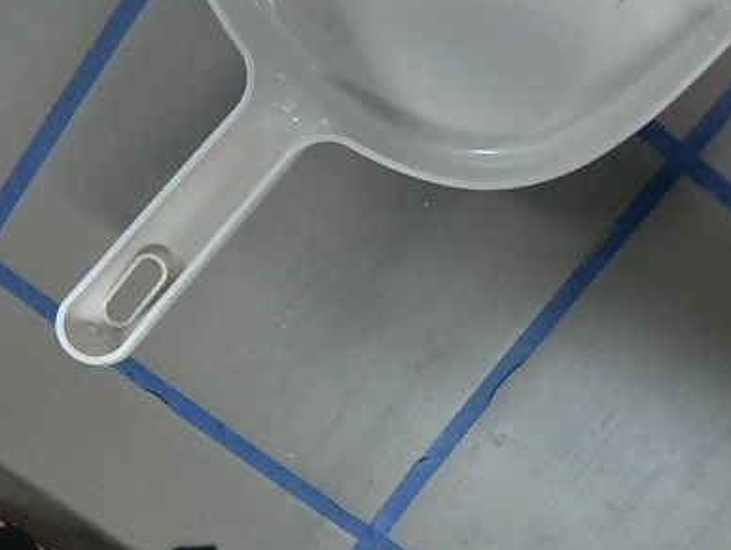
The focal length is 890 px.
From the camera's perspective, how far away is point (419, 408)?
1.390 feet

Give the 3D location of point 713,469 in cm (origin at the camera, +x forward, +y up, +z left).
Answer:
(41.4, -9.4, -16.8)

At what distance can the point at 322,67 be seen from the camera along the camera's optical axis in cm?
39.8

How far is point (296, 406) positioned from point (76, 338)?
0.418 ft

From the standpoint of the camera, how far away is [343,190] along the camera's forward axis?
1.351ft

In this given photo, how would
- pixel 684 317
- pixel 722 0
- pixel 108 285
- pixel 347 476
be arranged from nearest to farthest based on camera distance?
pixel 108 285, pixel 722 0, pixel 684 317, pixel 347 476

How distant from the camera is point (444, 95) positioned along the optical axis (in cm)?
39.5

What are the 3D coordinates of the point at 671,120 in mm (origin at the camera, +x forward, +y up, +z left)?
(392, 69, -136)

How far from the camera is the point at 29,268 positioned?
0.43m

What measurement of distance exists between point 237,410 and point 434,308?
10.9 centimetres

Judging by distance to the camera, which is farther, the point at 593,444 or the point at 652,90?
the point at 593,444

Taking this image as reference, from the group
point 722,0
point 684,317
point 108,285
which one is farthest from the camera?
point 684,317

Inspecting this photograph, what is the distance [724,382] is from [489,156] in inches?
6.07

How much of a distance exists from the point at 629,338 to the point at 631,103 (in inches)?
4.21

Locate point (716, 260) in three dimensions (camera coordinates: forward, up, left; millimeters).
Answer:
(398, 7, -161)

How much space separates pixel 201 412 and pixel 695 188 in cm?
25.6

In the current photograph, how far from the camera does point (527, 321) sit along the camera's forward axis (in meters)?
0.41

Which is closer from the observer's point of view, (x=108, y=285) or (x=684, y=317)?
(x=108, y=285)

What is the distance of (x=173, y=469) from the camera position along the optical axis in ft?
1.45

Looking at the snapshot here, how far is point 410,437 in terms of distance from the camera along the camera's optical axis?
42.6 cm

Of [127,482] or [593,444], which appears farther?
[127,482]

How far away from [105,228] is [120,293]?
100 millimetres

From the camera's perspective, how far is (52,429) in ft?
1.46
